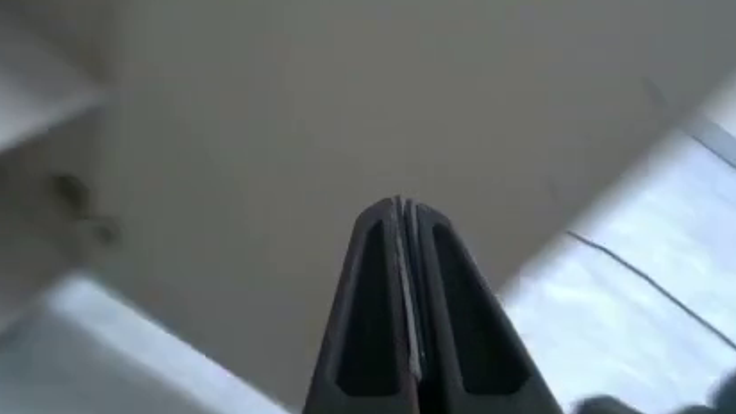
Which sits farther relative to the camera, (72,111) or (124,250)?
(124,250)

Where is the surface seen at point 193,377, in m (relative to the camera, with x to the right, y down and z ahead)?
(-0.243, 0.237, 0.790)

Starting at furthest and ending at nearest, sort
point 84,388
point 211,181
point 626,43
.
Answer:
point 84,388 → point 211,181 → point 626,43

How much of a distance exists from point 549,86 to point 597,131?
1.89 inches

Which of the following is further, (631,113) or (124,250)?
(124,250)

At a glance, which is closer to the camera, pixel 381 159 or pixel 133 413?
pixel 381 159

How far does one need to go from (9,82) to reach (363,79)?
0.277 metres

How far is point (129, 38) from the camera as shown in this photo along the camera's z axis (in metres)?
0.461

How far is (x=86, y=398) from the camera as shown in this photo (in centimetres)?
70.8

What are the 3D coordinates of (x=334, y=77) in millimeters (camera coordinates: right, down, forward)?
(-25, -96, 438)

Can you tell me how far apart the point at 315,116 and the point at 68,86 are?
0.682ft

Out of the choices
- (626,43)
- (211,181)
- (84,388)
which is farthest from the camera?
(84,388)

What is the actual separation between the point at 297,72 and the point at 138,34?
0.130 m

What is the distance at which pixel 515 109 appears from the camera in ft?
1.378

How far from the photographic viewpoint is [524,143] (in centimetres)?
43.3

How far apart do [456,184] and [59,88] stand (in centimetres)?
33.1

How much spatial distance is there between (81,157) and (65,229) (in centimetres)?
11.5

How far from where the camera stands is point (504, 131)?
1.415 ft

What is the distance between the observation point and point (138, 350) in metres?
0.775

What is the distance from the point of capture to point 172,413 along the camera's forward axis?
0.746 meters

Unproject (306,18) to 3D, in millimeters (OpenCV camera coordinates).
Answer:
(-44, -132, 416)

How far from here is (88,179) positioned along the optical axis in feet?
1.867

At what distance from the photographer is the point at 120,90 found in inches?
19.39
